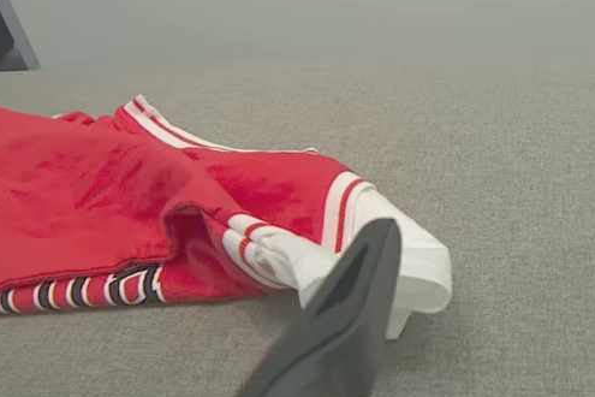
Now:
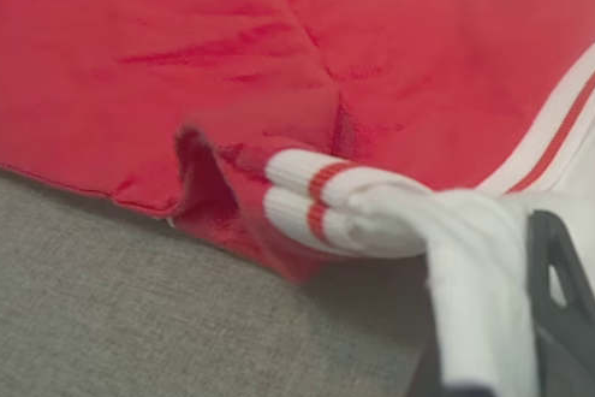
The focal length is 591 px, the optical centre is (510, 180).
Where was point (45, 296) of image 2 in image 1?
[53, 366]
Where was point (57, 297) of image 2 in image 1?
[62, 364]
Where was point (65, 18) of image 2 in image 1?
[21, 204]
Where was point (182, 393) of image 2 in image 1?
[160, 392]
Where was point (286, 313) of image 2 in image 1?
[218, 339]
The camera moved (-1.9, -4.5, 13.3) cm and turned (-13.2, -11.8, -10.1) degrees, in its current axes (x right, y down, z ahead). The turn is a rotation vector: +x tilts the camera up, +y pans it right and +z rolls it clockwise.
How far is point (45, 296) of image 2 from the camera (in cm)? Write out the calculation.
Same point in image 1: (53, 366)
Lens distortion: too large to triangulate
Depth by eye ≈ 15.5 cm
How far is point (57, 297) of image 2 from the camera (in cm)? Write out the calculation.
Same point in image 1: (62, 364)
Lens distortion: too large to triangulate
Depth by eye ≈ 15.4 cm
